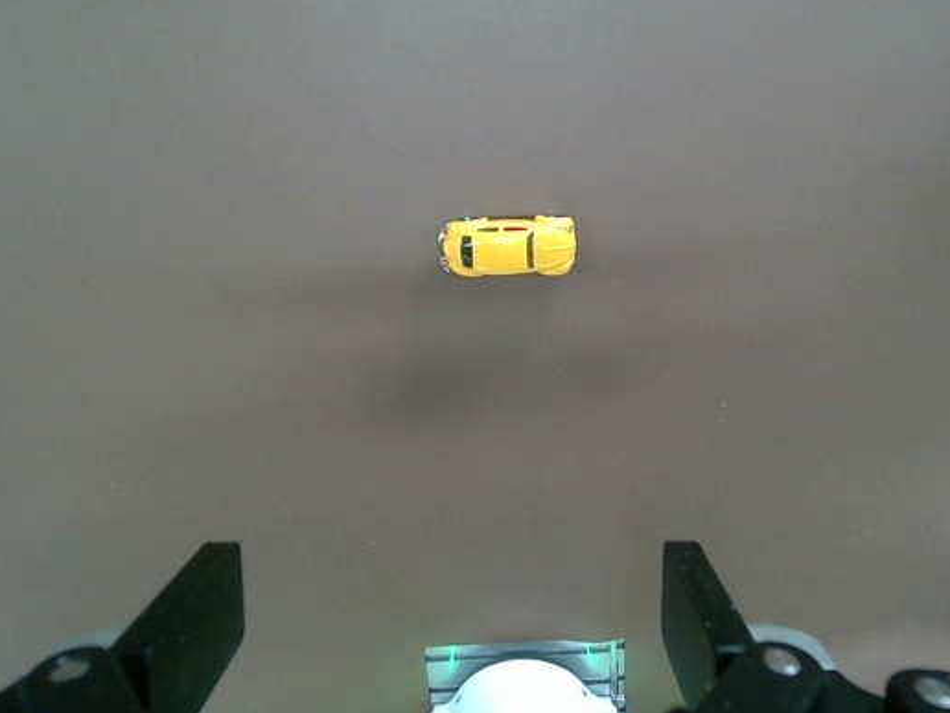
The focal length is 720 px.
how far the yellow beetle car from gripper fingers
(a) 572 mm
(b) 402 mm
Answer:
b
